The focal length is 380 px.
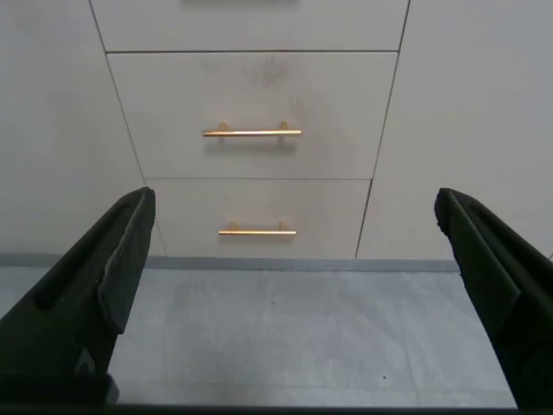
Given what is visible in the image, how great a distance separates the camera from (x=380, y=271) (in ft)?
2.998

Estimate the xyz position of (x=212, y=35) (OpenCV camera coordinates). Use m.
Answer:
(-0.091, -0.245, 0.529)

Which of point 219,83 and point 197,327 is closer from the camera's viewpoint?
point 219,83

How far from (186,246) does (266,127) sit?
388 millimetres

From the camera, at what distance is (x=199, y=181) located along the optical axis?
73.0 centimetres

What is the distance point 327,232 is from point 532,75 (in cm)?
46.8

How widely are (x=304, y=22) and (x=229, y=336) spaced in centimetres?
62.9

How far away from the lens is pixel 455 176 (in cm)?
73.9

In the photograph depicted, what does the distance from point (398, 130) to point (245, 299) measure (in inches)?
19.53

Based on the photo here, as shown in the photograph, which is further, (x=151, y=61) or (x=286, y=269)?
(x=286, y=269)

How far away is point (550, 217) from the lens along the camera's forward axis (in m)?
0.824

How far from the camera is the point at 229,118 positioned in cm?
62.9

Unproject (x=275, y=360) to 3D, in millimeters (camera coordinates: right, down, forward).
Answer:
(-2, 318, 783)

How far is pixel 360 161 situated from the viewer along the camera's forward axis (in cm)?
70.7

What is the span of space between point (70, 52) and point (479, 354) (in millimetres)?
931

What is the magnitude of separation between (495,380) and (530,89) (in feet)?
1.832

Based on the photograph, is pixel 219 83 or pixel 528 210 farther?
pixel 528 210

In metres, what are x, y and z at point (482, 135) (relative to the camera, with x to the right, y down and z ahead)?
(0.365, -0.128, 0.670)

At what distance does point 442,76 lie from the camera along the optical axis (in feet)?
1.934

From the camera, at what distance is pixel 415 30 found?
539mm

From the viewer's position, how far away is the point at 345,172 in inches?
28.57
